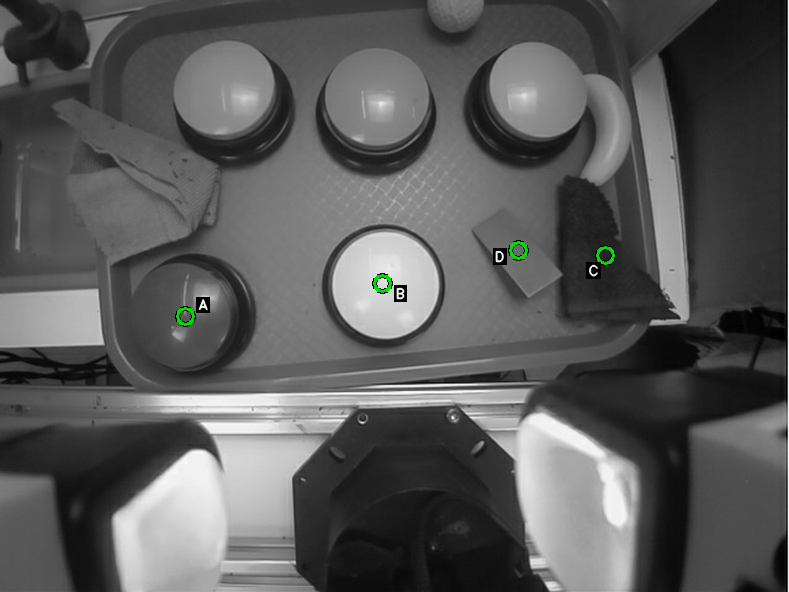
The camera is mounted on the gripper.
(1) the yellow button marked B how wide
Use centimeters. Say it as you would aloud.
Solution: Eight centimetres.
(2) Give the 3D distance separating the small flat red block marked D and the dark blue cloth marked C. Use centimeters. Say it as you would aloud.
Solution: Six centimetres.
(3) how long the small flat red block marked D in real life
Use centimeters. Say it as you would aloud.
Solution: Seven centimetres.
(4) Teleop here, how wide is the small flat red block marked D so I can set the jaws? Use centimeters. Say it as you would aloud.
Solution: Three centimetres.
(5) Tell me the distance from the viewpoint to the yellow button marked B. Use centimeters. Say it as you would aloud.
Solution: Twenty-seven centimetres.
